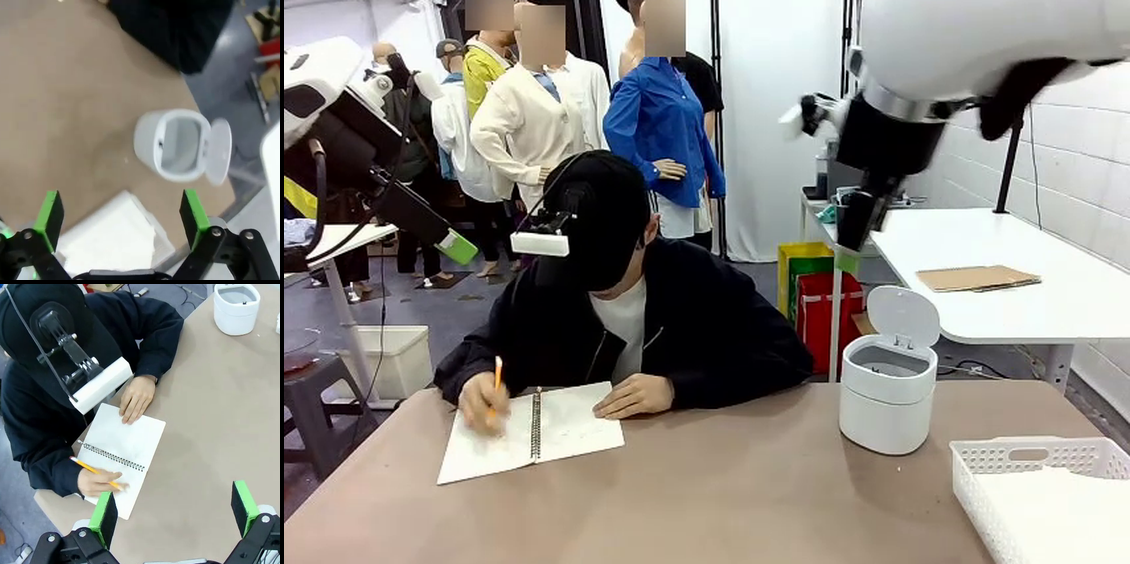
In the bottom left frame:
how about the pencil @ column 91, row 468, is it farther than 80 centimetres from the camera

no

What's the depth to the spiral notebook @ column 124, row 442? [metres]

about 0.587 metres

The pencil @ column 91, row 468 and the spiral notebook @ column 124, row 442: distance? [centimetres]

about 11.7 centimetres

